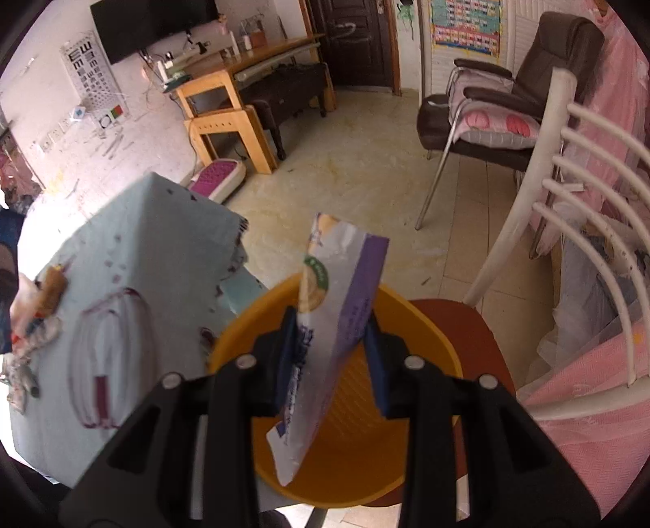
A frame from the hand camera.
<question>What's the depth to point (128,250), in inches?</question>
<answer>7.2 in</answer>
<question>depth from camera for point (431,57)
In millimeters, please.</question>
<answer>1196 mm</answer>
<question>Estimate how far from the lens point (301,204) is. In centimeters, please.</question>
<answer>127.8 cm</answer>
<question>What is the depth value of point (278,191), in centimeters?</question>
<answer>137.1 cm</answer>
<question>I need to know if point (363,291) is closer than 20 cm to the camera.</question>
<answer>yes</answer>
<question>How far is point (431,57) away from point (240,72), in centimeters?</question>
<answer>124.9 cm</answer>
